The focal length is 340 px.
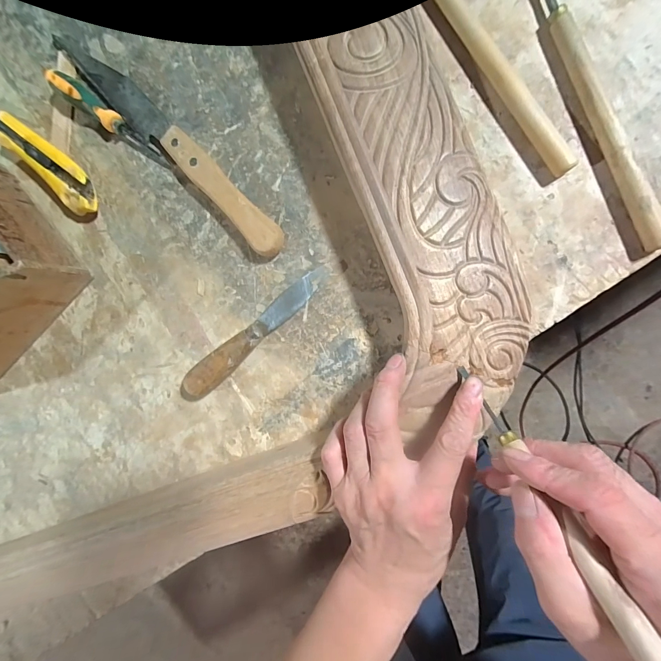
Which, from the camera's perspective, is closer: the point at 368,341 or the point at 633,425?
the point at 368,341

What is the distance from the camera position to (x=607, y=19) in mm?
256

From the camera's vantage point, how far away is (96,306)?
1.109ft

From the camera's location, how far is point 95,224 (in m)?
0.34

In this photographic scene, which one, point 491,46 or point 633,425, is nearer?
point 491,46

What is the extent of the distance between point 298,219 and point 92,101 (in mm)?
225

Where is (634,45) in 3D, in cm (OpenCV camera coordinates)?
(22.8, -21.4, 25.3)

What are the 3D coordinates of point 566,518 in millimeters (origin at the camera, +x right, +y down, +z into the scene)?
(124, 98, 176)

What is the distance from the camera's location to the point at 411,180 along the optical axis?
244 mm

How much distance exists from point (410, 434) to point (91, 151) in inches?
15.66

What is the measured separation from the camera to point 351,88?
24.6 centimetres

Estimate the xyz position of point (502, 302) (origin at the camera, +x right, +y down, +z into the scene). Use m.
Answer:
(0.126, -0.021, 0.246)

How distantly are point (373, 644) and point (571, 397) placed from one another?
3.653ft

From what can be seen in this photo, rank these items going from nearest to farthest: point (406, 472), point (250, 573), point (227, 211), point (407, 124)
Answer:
point (406, 472) < point (407, 124) < point (227, 211) < point (250, 573)

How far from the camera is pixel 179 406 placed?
326 millimetres

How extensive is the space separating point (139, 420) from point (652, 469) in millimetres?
1397

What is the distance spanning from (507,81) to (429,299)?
0.582ft

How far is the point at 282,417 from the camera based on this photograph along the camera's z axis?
307mm

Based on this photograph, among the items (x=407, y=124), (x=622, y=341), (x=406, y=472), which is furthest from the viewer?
(x=622, y=341)

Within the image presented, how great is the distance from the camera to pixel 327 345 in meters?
0.30

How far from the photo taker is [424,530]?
21.2 centimetres

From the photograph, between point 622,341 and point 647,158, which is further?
point 622,341

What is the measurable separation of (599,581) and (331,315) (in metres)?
0.23
